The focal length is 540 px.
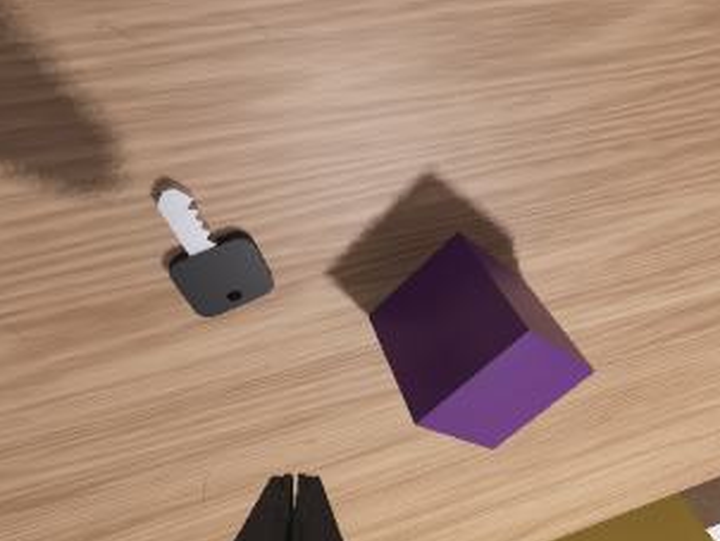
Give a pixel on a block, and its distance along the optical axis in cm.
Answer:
[475,346], 14.6 cm

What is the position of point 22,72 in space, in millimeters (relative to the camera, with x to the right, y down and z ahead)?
(-64, -37, 99)

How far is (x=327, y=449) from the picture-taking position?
226mm

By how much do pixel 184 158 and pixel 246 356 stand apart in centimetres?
7.4

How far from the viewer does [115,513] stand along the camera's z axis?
8.24 inches

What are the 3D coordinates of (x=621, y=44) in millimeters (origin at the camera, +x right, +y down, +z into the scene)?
(68, -59, 137)

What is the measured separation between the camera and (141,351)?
158mm

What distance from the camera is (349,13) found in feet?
0.361

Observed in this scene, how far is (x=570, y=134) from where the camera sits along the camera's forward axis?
0.153 m

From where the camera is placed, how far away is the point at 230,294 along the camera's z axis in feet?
0.500

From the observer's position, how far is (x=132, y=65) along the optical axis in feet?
0.342

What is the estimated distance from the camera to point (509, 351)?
14.1 cm

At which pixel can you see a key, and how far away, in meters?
(210,258), 0.139 meters
